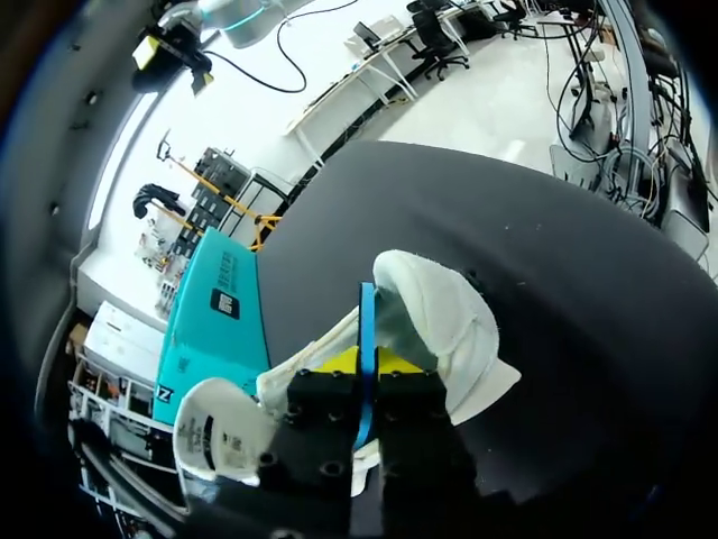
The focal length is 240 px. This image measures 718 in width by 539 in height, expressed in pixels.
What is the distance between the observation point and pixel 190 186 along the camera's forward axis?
2113mm

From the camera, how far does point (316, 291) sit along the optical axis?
0.325 m

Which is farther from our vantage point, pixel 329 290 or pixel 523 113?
pixel 523 113

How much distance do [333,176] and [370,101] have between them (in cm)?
304.9

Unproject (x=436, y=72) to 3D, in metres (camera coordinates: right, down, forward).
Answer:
(0.941, -2.477, 2.199)

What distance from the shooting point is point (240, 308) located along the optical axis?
0.377 m

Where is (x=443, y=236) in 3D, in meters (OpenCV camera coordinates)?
(0.079, -0.028, 0.226)

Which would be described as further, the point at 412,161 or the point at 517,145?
the point at 517,145

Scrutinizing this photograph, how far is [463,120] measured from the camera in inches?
59.47

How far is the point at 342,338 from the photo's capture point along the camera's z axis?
0.134 m

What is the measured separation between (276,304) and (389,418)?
1.189 ft

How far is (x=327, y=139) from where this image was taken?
2.794m

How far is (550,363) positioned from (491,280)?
84 mm

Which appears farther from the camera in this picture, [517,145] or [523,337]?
[517,145]

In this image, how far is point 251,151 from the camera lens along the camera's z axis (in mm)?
2368

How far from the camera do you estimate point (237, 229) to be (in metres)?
2.796

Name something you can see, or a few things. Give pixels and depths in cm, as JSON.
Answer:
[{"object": "thin blue insole", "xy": [367, 325], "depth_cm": 11.1}]

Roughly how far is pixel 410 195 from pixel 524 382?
9.68 inches
